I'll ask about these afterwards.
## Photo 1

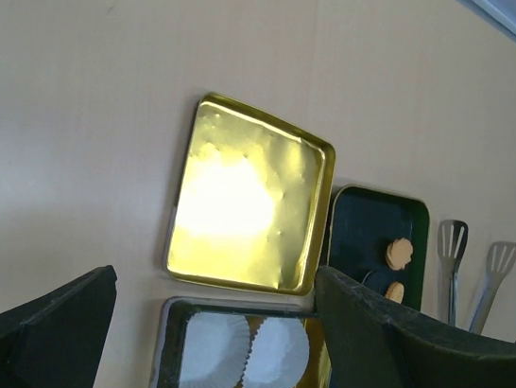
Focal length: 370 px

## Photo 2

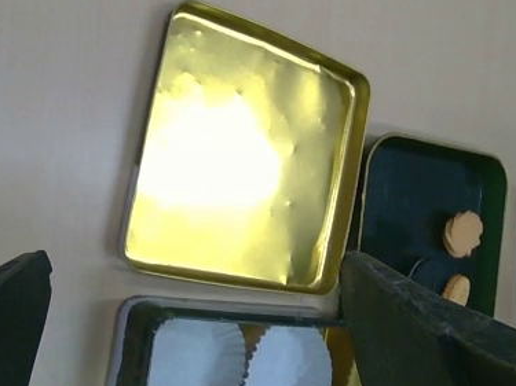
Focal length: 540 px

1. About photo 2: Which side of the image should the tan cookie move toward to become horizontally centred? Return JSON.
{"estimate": "left"}
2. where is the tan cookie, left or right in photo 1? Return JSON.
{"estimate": "right"}
